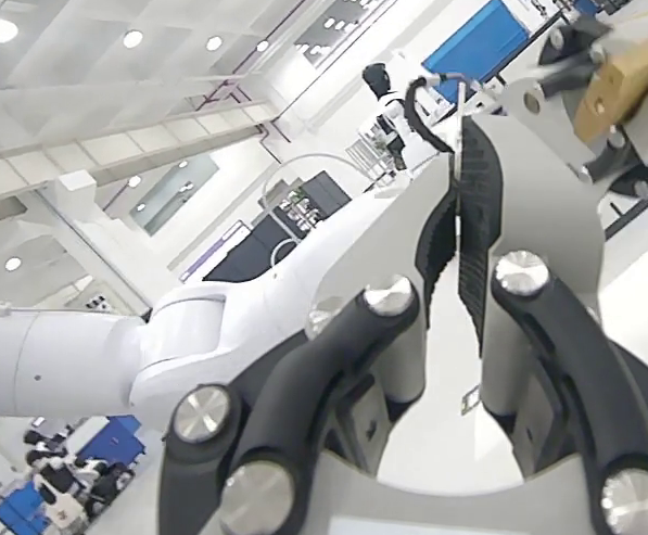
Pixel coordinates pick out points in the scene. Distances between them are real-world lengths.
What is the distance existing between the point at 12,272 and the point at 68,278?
56.8 cm

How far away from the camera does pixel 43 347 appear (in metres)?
0.533

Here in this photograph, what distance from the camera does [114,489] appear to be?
21.185 ft

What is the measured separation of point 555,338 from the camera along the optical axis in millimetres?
84

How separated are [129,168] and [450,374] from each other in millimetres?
5101

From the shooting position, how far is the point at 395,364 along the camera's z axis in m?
0.099

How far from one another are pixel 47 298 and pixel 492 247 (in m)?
7.611

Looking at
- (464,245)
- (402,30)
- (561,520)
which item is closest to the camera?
(561,520)

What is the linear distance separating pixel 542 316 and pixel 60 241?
270.46 inches

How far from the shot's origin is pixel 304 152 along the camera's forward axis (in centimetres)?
725.4

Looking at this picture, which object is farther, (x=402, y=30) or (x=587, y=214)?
(x=402, y=30)

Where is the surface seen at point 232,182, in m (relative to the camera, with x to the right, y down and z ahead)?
(-1.218, -1.145, 7.265)

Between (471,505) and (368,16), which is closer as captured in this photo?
(471,505)

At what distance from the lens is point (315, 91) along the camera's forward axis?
6.974 m

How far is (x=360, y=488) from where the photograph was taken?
0.249ft

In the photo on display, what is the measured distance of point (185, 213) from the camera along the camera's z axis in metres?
7.268

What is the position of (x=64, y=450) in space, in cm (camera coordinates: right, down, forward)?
(-263.0, 184.3, 623.9)

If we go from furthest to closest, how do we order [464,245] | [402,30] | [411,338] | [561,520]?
[402,30]
[464,245]
[411,338]
[561,520]

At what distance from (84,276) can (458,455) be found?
5.467m

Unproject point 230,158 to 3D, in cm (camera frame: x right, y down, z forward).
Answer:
(-127.4, -148.4, 732.1)

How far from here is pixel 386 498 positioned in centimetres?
7.4

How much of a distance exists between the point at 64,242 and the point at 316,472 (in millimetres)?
6762
